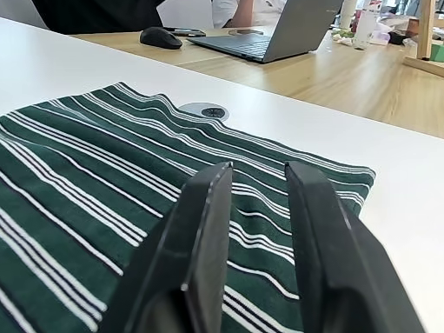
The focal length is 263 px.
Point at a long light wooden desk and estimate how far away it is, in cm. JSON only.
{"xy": [387, 91], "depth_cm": 50.5}
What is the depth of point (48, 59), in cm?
40.9
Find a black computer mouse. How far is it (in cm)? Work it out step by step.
Pixel: (160, 38)
Opposite edges: (141, 33), (181, 41)
Apparent span = √((181 − 141)² + (41 − 33)²) = 41 px
True span ≈ 9.9 cm
Depth = focal length × true span / apparent span = 263 × 9.9 / 41 = 63.5 cm
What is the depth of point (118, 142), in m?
0.214
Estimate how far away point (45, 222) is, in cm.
14.2
